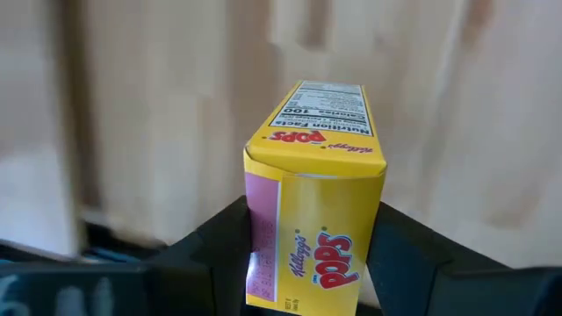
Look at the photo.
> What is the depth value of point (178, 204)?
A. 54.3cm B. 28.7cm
B
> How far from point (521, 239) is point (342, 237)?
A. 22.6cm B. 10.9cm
A
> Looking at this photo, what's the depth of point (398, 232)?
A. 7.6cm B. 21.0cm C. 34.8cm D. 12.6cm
A
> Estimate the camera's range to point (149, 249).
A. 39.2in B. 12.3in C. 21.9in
B
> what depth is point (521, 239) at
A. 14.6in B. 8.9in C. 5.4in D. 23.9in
B
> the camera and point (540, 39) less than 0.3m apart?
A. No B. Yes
B
